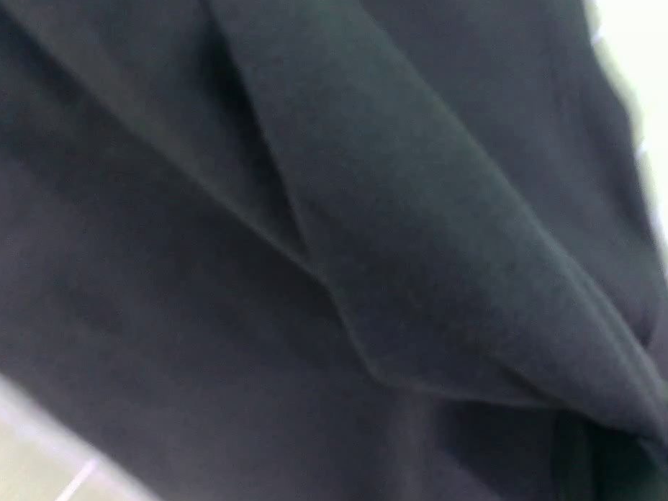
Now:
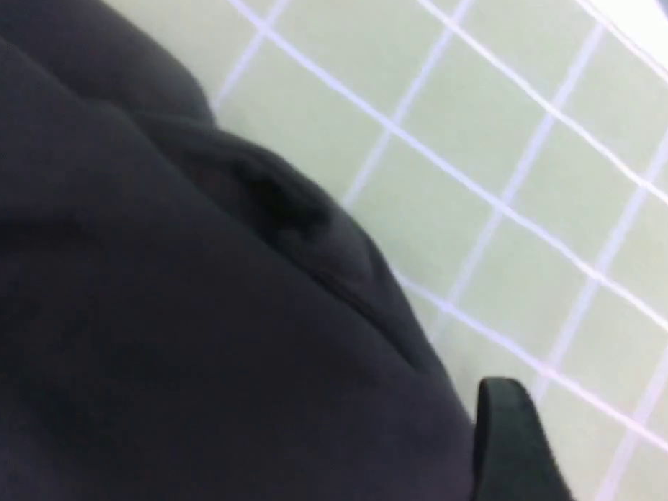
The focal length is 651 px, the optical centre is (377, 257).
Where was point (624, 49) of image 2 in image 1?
out of view
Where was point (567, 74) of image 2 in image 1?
out of view
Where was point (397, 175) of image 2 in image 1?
out of view
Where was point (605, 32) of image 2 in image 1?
out of view
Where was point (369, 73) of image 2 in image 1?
out of view
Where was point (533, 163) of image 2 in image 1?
out of view
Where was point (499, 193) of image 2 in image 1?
out of view
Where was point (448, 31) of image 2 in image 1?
out of view
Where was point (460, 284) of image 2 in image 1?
out of view
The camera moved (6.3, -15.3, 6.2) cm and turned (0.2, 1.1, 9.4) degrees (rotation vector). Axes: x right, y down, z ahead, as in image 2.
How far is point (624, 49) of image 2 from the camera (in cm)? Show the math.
Same point in image 1: out of view, so can't triangulate
Estimated depth ≈ 23.5 cm
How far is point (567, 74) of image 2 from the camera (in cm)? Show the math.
Same point in image 1: out of view, so can't triangulate
Estimated depth ≈ 22.7 cm
